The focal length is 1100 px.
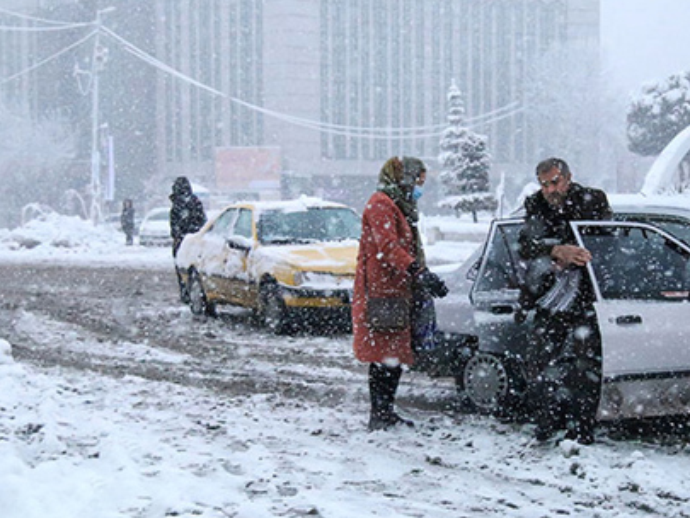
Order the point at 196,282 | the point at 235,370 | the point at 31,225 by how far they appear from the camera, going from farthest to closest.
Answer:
the point at 31,225 → the point at 196,282 → the point at 235,370

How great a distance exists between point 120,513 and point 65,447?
1.79 m

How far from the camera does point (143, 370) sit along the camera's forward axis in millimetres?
10395

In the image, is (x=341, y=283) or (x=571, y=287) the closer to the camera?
(x=571, y=287)

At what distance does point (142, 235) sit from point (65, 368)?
33.4 meters

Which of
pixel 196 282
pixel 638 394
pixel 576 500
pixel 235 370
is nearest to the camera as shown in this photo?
pixel 576 500

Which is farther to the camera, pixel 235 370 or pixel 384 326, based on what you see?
pixel 235 370

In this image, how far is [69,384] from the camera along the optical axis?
9.64 metres

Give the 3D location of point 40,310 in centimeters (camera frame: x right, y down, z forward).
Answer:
(-446, 76, 1624)

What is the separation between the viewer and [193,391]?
920cm

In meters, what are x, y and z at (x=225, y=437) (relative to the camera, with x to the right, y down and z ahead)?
(-0.80, 1.19, 7.35)

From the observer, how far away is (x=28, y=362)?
36.2 ft

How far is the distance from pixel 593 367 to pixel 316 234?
747 centimetres

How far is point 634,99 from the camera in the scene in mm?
68932

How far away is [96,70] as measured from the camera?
52206 millimetres

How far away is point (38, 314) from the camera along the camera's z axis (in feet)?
51.6

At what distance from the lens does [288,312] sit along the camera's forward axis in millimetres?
12617

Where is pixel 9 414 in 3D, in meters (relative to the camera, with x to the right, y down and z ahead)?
(-2.41, 1.12, 7.95)

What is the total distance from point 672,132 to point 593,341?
6323 centimetres

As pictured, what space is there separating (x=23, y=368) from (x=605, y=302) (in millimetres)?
5821

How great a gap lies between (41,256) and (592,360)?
98.3 ft

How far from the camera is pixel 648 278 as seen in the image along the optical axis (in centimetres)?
682
